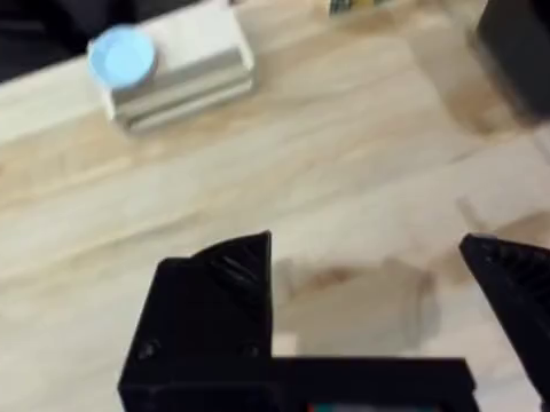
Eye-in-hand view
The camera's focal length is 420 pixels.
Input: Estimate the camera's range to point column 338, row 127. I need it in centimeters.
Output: 52.1 cm
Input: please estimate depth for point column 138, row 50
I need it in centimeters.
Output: 49.3 cm
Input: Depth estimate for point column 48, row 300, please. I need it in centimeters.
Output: 49.5 cm
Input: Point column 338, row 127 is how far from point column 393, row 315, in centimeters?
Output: 23.3 cm
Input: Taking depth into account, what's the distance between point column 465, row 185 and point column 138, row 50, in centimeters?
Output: 41.6 cm
